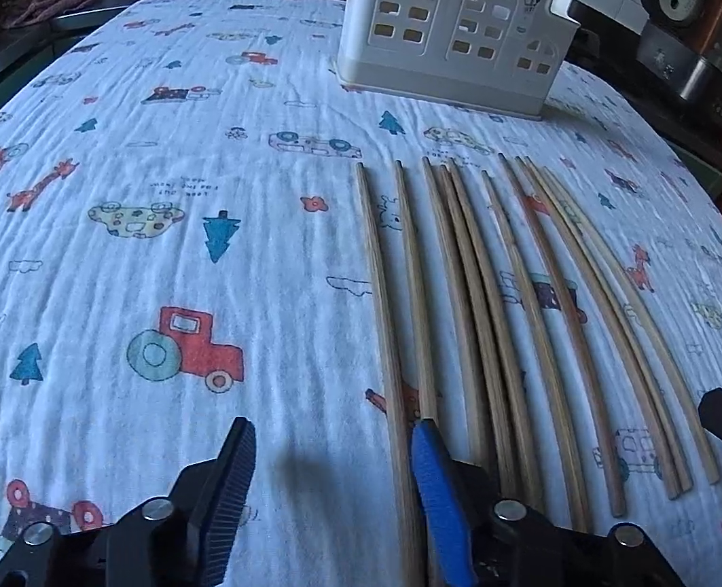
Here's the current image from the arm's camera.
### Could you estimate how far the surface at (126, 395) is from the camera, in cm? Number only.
12.9

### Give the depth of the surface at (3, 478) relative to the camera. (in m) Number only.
0.096

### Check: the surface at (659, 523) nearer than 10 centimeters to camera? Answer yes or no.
No.

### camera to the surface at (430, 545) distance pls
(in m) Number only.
0.119

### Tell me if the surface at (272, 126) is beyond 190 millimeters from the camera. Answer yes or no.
Yes.

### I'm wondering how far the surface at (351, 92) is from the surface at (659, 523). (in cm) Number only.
33.9

